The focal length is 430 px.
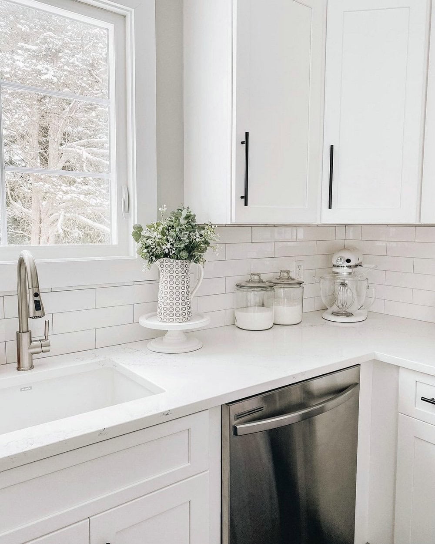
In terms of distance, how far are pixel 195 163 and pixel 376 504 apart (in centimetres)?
146

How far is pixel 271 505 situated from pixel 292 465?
0.43 feet

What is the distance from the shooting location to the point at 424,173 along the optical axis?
5.41 feet

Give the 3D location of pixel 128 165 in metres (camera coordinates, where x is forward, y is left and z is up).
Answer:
(1.63, 0.34, 0.40)

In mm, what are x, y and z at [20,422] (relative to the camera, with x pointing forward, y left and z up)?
(1294, 593, -453)

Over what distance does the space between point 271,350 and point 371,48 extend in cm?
124

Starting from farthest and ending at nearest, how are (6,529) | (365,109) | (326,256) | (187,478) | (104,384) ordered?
(326,256), (365,109), (104,384), (187,478), (6,529)

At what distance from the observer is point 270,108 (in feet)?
5.12

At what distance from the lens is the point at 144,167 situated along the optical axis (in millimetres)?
1622

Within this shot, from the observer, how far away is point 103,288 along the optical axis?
158cm

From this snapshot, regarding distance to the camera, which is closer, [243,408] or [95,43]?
[243,408]

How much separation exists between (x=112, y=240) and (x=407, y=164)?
118cm

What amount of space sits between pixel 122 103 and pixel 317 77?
0.78m

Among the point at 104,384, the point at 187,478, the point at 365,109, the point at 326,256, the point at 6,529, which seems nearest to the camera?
the point at 6,529

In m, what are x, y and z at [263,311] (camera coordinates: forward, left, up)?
(1.86, -0.20, -0.17)

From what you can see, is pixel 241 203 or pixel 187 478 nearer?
pixel 187 478

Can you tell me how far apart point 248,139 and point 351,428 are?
1087 millimetres

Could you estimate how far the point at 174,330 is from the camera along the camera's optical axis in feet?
4.97

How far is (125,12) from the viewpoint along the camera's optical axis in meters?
1.55

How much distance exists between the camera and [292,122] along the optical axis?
5.39ft

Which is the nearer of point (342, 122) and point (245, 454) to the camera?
point (245, 454)

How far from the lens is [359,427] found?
1.58 metres

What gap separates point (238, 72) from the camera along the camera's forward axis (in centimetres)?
146
